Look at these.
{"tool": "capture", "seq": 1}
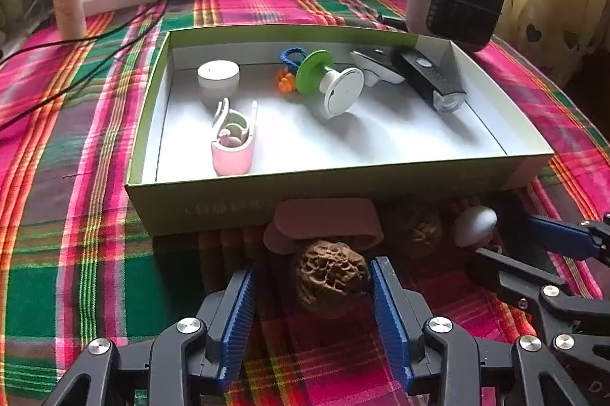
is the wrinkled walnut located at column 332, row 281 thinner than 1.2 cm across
No.

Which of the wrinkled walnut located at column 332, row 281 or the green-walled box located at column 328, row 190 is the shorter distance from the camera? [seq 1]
The wrinkled walnut.

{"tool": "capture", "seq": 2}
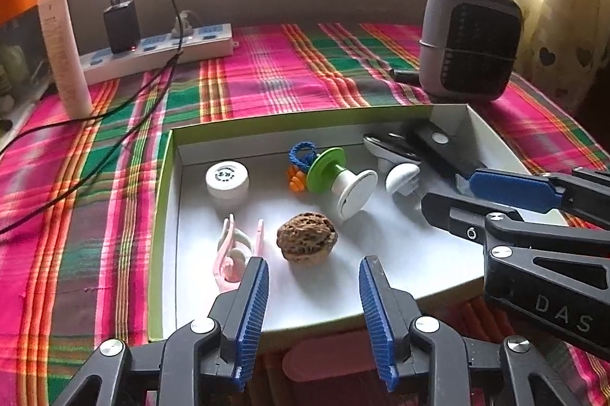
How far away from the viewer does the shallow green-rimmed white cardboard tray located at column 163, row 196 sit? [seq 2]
~16.1 cm.

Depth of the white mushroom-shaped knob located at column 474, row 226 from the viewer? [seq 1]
~13.3 cm.

